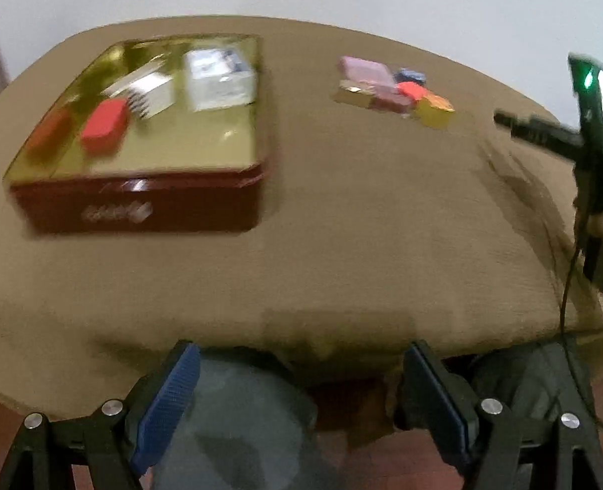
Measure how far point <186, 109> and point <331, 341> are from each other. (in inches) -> 9.3 inches.
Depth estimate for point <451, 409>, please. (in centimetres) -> 6.5 centimetres.
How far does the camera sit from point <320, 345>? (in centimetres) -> 16.3 centimetres.
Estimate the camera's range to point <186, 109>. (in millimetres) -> 254 millimetres.
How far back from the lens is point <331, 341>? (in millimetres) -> 164 millimetres.
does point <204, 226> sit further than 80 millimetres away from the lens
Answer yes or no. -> Yes.
